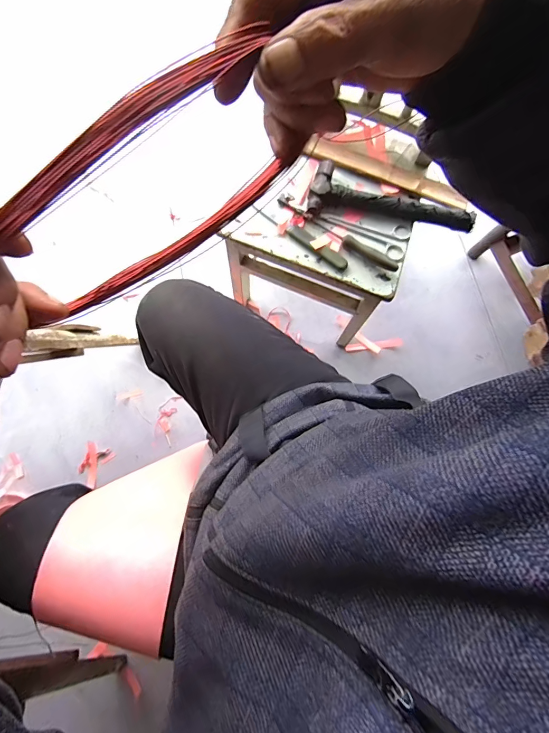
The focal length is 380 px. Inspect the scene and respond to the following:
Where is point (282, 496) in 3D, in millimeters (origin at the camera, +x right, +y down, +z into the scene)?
(5, 86, 256)

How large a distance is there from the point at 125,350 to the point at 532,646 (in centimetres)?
98.6

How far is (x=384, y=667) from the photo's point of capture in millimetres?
195

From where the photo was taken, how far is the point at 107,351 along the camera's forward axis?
985mm

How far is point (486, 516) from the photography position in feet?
0.576

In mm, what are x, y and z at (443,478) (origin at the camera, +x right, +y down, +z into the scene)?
(80, 53, 186)

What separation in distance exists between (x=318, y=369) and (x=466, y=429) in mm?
333

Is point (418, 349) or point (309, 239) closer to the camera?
point (309, 239)

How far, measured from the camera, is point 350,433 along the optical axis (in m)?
0.322

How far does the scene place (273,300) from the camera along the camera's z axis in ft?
3.379

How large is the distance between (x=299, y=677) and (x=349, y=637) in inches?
1.64

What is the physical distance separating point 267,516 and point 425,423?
0.384 ft

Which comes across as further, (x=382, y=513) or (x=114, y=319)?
(x=114, y=319)

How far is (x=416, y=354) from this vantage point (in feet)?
3.457

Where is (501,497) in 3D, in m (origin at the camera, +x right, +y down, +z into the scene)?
(0.099, 0.056, 0.172)

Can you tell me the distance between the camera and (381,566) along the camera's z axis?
7.78 inches

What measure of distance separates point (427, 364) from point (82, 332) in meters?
0.863

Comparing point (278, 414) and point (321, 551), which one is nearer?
point (321, 551)

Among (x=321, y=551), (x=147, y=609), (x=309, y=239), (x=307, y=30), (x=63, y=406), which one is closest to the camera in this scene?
(x=307, y=30)

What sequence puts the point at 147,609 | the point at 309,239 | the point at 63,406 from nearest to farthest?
1. the point at 147,609
2. the point at 309,239
3. the point at 63,406

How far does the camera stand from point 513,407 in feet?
0.757

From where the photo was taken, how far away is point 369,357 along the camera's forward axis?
1024mm

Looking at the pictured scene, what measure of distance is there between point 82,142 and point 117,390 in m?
0.926
